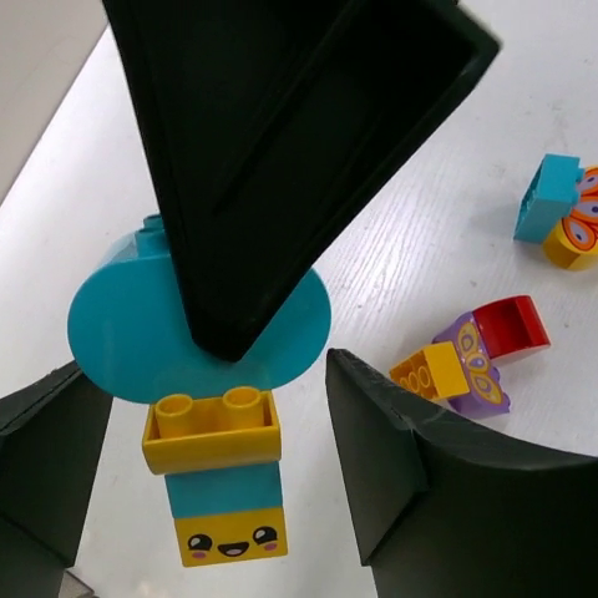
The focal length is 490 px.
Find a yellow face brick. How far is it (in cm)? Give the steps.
Pixel: (249, 535)
Opposite edges: (179, 543), (285, 531)
Size in pixels = √((285 − 179)² + (543 − 531)²) = 107 px
Actual size ≈ 3.0 cm
Distance from the camera = focal length × actual size / size in pixels = 490 × 3.0 / 107 = 13.7 cm
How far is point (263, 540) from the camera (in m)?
0.139
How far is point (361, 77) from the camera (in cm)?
8.8
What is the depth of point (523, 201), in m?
0.350
